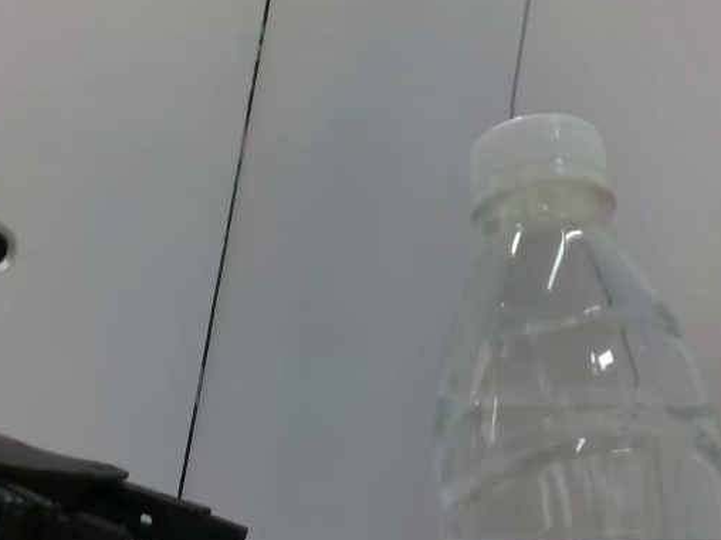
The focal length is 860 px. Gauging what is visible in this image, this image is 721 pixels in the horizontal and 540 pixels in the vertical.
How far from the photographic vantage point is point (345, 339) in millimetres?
741

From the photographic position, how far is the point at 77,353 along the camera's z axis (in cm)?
84.7

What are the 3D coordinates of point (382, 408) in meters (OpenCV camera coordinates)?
(0.018, 0.111, 0.685)

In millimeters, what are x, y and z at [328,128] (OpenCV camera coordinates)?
(-31, -137, 826)

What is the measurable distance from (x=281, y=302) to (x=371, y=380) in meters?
0.165

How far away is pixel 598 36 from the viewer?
0.590m

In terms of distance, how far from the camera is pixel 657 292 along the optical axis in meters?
0.515

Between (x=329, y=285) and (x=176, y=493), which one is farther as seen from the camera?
(x=176, y=493)

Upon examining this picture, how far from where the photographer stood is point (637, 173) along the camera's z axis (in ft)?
1.781

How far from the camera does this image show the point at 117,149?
2.846 feet

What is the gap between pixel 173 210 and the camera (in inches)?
35.51

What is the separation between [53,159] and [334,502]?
1.382ft

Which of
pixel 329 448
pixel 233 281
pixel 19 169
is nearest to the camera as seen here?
pixel 329 448

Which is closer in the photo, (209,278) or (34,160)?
(34,160)

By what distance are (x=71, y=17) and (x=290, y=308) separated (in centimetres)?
35.2

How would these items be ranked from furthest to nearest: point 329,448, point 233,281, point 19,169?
point 233,281
point 19,169
point 329,448

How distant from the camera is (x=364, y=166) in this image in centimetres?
77.1

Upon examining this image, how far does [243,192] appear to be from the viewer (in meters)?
0.931

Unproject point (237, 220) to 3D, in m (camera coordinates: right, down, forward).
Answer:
(-0.132, -0.054, 0.930)

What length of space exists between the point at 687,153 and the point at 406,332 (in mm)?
259

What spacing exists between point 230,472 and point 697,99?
0.549m

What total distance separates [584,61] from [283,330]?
1.242 feet
